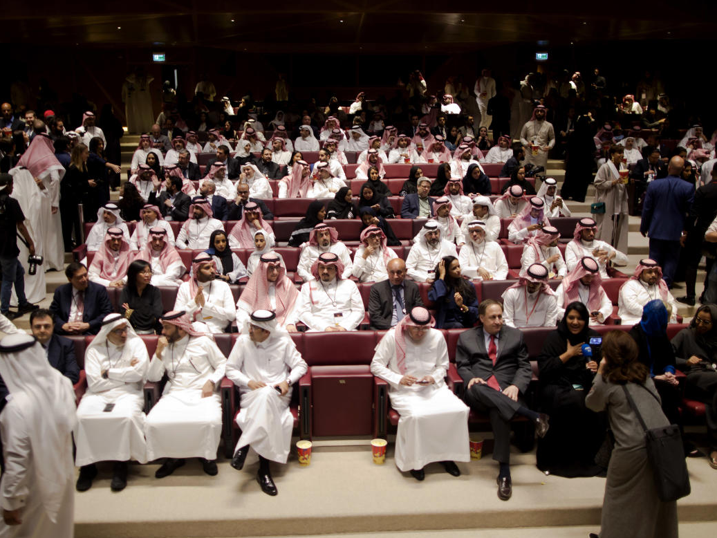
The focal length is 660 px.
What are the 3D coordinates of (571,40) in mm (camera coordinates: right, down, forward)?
(4451, -4780, 13809)

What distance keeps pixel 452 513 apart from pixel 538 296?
217 cm

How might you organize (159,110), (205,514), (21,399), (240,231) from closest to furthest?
1. (21,399)
2. (205,514)
3. (240,231)
4. (159,110)

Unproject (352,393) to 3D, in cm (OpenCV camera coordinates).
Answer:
(-4, 89, 475)

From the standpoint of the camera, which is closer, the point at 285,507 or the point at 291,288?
the point at 285,507

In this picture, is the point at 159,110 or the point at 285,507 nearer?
the point at 285,507

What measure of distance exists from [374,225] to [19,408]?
4.69 meters

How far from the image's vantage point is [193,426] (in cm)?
439

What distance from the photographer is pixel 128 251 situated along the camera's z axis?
21.8 feet

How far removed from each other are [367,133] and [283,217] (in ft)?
15.8

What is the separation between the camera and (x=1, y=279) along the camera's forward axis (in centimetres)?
695

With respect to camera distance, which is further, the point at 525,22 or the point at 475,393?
the point at 525,22

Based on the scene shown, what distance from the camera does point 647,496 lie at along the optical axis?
11.8 feet

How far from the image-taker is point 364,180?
9508mm

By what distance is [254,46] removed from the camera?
16281 millimetres

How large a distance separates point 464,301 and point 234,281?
2.25 m

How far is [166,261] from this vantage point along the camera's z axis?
21.3 ft

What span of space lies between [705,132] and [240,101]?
1088 centimetres

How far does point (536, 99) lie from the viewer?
43.8 feet

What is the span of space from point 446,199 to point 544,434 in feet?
11.9

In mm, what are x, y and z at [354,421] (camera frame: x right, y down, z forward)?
(-30, 1103, 4816)

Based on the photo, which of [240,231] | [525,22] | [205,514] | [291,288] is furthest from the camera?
[525,22]

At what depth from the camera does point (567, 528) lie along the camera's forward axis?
4.15 meters
